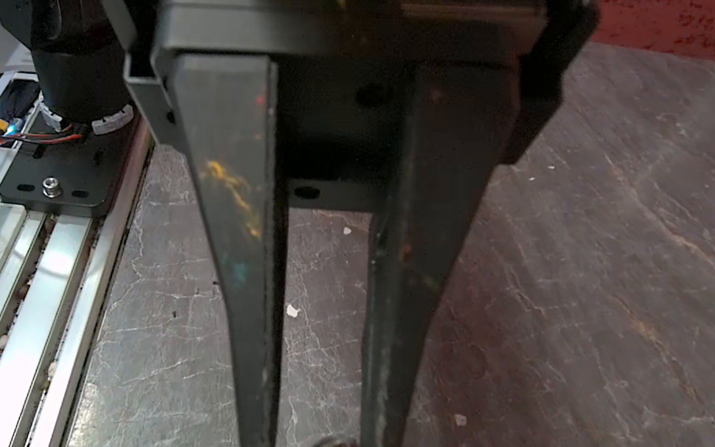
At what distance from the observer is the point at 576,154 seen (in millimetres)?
490

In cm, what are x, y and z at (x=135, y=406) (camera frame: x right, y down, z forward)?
(-11.8, 9.0, 24.4)

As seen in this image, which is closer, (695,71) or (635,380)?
(635,380)

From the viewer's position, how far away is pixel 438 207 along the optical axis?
98 millimetres

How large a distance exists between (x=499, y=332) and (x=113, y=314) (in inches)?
9.55

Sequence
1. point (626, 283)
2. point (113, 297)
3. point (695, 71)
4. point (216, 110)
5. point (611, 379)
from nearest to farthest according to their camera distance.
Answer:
point (216, 110), point (113, 297), point (611, 379), point (626, 283), point (695, 71)

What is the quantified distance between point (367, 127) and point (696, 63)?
0.70 metres

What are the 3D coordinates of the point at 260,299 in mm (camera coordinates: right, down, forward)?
(-19, 14, 93)

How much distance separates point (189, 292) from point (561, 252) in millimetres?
277

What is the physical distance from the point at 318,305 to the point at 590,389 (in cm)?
17.6

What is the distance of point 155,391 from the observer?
0.25 m

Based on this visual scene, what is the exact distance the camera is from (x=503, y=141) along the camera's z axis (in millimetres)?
101

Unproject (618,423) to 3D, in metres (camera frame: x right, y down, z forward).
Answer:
(0.154, 0.113, 0.307)

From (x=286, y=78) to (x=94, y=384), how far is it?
218 mm

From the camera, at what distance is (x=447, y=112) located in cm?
10.0

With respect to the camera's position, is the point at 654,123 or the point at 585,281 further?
the point at 654,123

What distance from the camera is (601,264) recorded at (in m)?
0.40

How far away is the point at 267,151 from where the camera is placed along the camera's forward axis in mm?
95

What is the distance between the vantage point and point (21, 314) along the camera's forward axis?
0.858 ft

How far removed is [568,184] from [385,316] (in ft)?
1.32

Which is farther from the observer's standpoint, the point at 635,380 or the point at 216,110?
the point at 635,380

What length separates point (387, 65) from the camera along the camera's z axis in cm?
10.3

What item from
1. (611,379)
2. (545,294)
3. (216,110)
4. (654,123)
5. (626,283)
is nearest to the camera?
(216,110)
